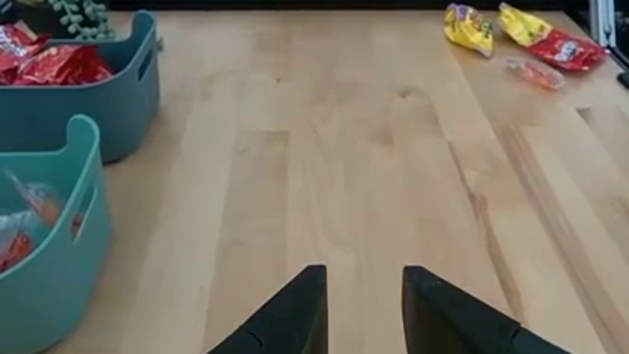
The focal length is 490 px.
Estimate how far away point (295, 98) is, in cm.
48.3
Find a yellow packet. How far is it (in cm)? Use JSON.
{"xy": [468, 30], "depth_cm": 56.7}
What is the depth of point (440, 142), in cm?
43.3
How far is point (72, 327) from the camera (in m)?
0.28
